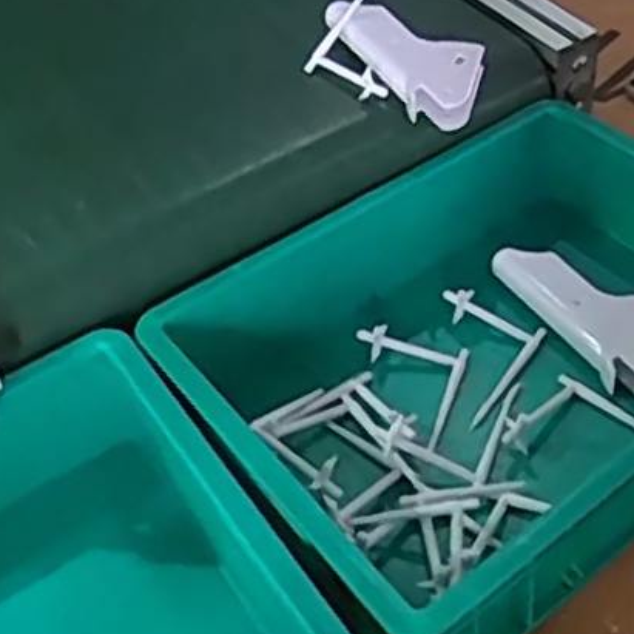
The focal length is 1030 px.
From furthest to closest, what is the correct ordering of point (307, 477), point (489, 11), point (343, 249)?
point (489, 11) > point (343, 249) > point (307, 477)

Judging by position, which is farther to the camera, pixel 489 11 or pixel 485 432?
pixel 489 11

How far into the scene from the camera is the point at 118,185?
0.65 m

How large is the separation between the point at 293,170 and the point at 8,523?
265 mm

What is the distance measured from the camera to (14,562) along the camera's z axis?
595 millimetres

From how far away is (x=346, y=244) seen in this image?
0.68 m

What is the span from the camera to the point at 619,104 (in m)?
0.83

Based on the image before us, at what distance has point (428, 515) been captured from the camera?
0.55 m

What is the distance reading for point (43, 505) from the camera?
2.039 ft

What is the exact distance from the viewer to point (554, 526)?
0.48 metres

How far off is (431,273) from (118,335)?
221 mm

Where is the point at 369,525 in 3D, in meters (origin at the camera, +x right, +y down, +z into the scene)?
(0.030, 0.109, 0.561)

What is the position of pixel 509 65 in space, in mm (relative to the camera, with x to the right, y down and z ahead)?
(142, -185, 731)

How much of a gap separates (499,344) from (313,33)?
0.872ft

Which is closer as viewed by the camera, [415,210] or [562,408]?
[562,408]

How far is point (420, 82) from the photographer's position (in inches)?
25.94

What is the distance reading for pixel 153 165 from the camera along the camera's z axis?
0.66 meters

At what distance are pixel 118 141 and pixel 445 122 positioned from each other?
0.693 feet

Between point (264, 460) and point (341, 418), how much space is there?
110 mm

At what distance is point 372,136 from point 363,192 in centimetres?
3.8

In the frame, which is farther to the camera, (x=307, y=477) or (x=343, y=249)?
(x=343, y=249)

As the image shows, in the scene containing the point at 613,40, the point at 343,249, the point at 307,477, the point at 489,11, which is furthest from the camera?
the point at 613,40

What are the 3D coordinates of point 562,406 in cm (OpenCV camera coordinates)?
(14.8, 5.3, 61.1)
